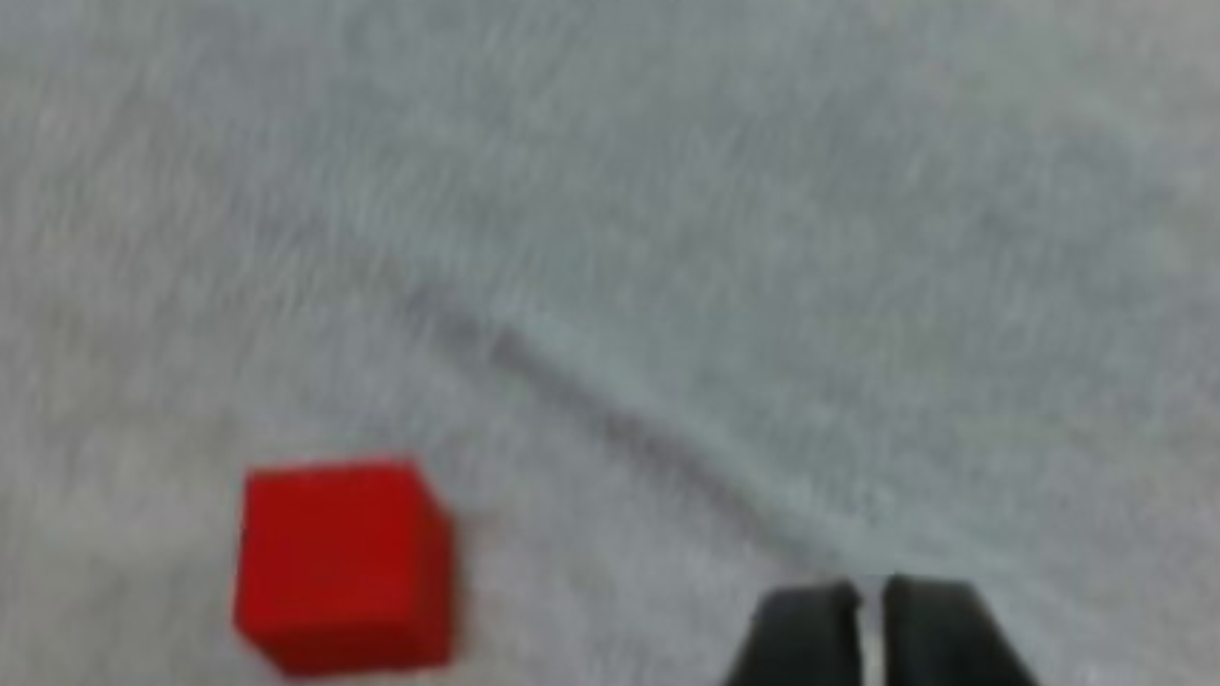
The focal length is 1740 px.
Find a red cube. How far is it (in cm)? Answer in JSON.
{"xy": [347, 544], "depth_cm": 38.7}
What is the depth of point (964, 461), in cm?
43.1
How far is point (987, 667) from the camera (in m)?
0.099
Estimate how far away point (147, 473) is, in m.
0.437
